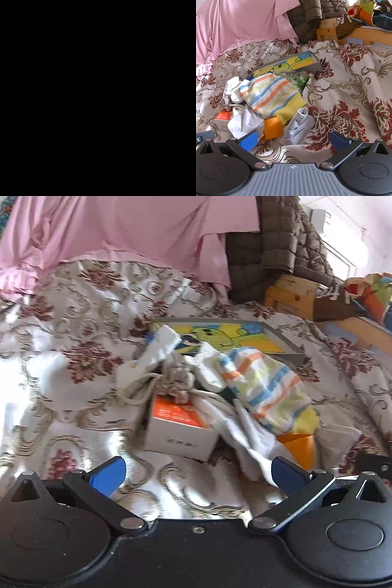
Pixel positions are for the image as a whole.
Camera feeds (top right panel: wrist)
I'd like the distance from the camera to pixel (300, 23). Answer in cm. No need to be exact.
80 centimeters

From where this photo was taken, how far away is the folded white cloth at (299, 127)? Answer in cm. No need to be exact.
22 centimeters

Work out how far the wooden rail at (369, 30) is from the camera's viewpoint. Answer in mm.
342 millimeters

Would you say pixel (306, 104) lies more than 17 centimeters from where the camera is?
yes

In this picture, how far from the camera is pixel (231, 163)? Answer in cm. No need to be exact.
5 centimeters

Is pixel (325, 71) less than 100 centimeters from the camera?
yes

